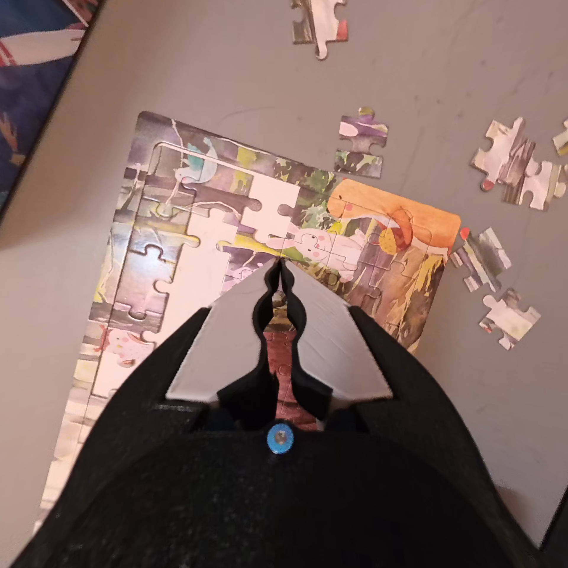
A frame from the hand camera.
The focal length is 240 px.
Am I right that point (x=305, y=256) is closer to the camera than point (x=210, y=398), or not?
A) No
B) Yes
A)
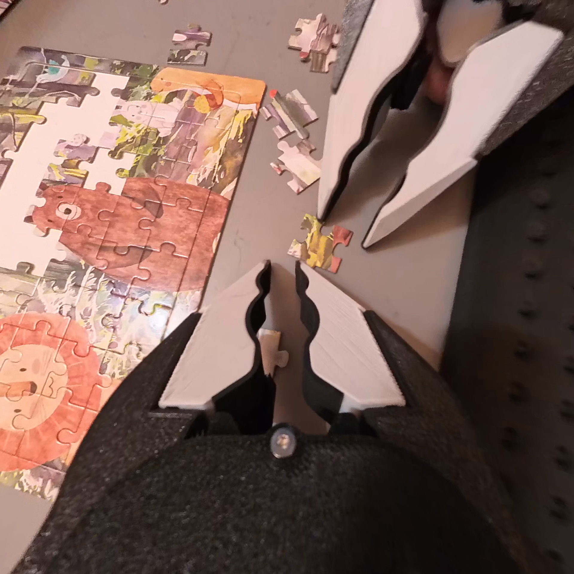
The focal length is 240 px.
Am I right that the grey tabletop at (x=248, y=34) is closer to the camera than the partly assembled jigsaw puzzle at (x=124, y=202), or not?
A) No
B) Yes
A)
